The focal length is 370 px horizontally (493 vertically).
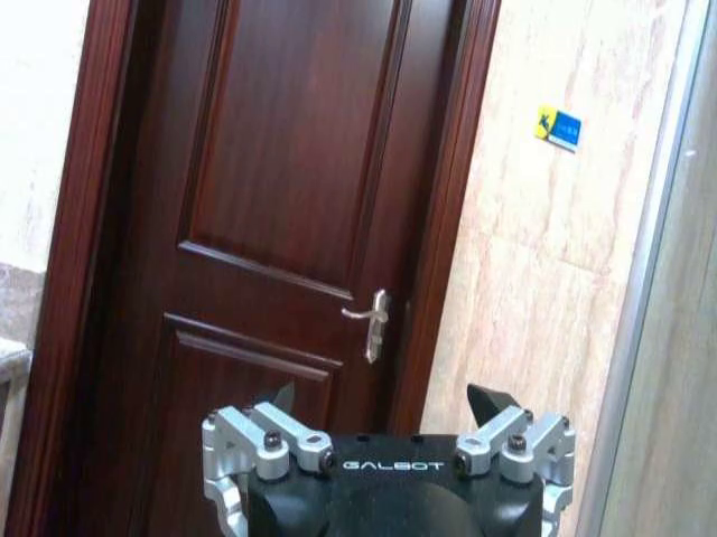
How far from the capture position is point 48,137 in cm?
73.4

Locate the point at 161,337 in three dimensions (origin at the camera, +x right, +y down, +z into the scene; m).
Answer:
(-0.483, 0.114, 0.863)

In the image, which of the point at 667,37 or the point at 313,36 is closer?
the point at 313,36

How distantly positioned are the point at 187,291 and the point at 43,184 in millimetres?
317

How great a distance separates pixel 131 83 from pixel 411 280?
27.76 inches

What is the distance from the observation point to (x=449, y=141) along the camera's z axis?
865mm

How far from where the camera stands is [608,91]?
95.1cm

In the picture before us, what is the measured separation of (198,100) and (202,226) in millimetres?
225

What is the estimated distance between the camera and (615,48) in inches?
37.34

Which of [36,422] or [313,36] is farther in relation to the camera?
[313,36]

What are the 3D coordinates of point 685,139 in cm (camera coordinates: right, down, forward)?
(83.1, -26.2, 93.8)

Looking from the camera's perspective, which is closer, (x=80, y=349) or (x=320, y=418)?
(x=80, y=349)

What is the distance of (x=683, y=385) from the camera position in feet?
2.737

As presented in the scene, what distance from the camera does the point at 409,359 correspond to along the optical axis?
85.9 centimetres

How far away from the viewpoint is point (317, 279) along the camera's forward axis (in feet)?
3.043

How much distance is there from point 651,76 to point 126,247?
1.378 m

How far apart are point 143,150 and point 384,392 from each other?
72.5cm

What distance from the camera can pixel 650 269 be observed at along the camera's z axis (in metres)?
0.949

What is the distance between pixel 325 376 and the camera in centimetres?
93.9

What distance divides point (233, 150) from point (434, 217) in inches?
19.65

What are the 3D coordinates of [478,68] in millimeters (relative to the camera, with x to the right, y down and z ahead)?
(271, -364, 858)
